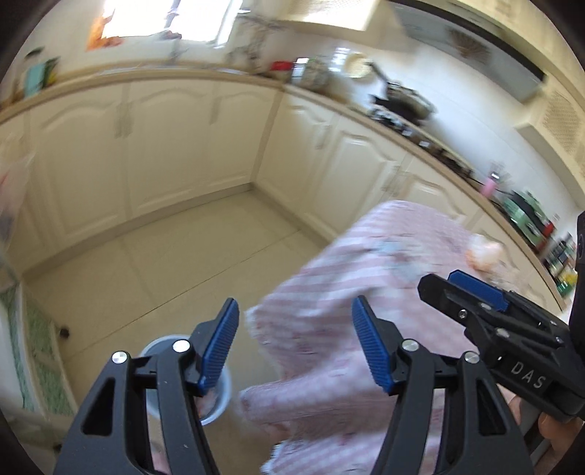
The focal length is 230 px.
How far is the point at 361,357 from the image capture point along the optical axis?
0.671ft

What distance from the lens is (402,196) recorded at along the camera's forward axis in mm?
935

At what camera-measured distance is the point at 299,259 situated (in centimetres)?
123.0

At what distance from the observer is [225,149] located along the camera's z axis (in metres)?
1.12

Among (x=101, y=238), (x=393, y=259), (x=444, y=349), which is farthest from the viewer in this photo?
(x=101, y=238)

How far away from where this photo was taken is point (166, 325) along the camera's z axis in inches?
28.66

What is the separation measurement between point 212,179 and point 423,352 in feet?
4.34

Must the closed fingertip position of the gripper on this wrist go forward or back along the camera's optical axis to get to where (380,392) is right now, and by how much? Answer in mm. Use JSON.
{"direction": "forward", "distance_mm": 40}

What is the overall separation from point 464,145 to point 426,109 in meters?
0.41

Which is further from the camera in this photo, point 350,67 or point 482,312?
point 350,67

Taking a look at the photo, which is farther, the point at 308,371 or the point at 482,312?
the point at 308,371

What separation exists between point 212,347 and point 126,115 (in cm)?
94.6

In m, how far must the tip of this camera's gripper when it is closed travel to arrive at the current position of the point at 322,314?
0.18

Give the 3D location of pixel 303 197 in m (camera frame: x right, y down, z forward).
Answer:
(0.051, -0.275, 1.293)

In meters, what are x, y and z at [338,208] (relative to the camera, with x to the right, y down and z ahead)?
(0.234, -0.194, 1.179)

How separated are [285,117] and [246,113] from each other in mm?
230

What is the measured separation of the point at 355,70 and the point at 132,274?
186.0 cm

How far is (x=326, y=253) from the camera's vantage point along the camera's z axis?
32.2cm

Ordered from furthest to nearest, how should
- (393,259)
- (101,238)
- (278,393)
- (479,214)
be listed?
(101,238)
(479,214)
(278,393)
(393,259)

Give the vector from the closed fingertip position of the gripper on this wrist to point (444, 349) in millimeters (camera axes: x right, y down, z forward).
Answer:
(147, 68, 36)

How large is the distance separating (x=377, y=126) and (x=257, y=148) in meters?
0.76

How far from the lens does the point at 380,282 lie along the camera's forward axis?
0.22 meters

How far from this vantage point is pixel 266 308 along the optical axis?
440mm

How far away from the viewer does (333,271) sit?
30.3 centimetres

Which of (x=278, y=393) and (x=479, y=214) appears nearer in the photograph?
(x=278, y=393)

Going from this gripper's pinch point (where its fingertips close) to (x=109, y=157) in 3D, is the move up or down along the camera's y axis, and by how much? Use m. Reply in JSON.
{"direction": "up", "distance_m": 0.384}

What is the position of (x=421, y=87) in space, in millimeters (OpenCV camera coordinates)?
(834, -1038, 1037)
